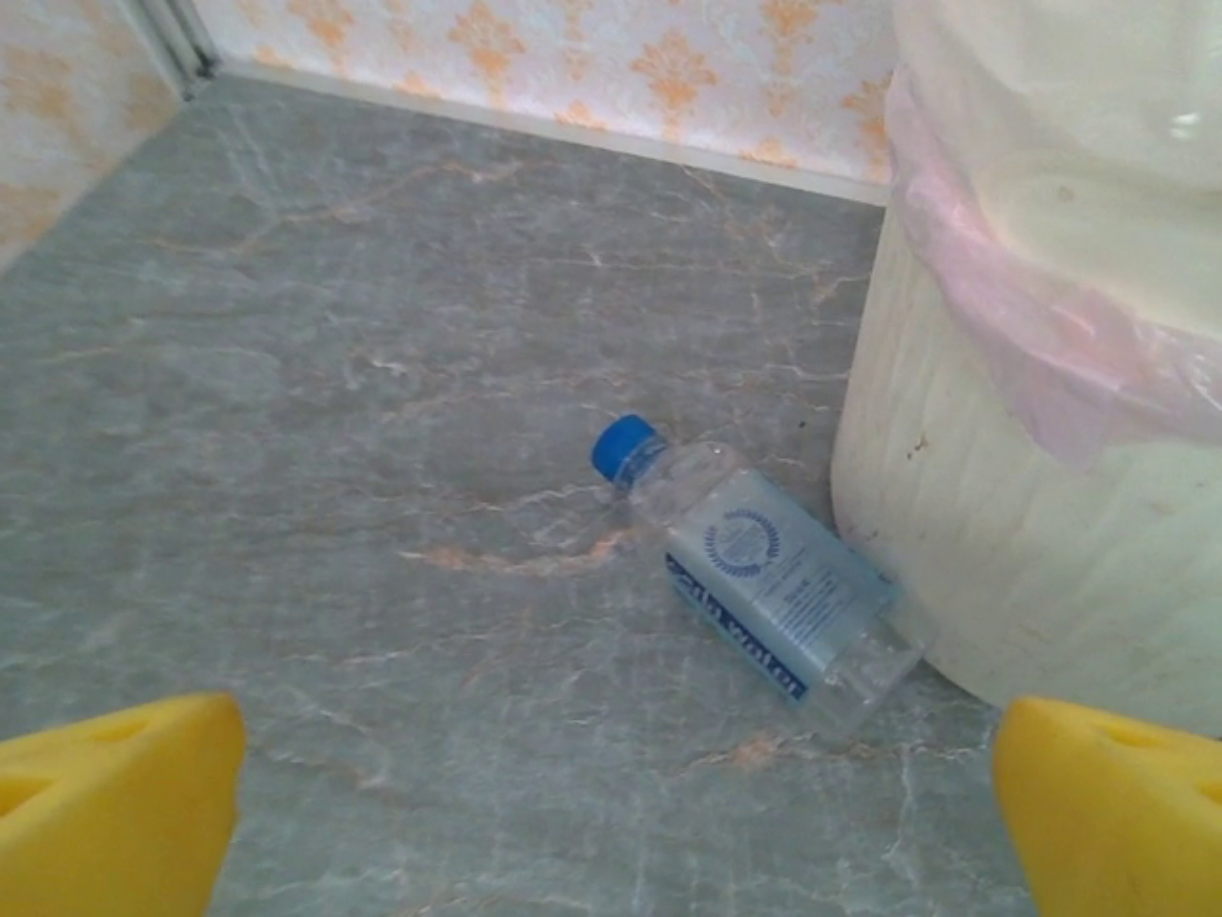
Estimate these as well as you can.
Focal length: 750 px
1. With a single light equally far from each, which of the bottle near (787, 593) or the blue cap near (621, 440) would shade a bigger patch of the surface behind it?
the bottle
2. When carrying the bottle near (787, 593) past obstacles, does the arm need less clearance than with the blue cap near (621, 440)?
no
